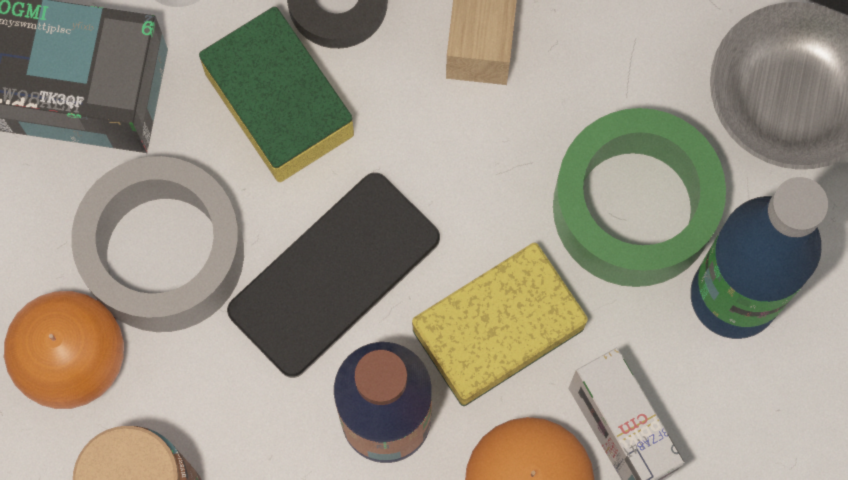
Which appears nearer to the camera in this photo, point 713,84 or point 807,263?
point 807,263

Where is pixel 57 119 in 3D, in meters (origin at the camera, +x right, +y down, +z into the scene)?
(-0.239, -0.079, 1.262)

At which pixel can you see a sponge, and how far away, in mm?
[277,94], 1277 mm

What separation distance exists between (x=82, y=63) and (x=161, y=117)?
0.081 metres

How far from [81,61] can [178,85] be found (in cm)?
8.6

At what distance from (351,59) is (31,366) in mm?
305

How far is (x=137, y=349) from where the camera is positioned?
4.187 feet

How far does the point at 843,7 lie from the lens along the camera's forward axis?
1886 mm

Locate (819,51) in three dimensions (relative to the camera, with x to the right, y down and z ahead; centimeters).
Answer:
(27.0, -12.9, 132.0)

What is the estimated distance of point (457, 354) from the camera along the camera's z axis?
4.075 feet

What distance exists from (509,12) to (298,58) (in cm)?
14.3

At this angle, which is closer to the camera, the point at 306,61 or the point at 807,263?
the point at 807,263

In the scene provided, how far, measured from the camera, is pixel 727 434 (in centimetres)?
126.2

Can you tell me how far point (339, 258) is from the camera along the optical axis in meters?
1.283

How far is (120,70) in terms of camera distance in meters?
1.254

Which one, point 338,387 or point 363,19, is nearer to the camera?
point 338,387

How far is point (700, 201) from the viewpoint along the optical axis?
1251 millimetres

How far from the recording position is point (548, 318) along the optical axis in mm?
1248
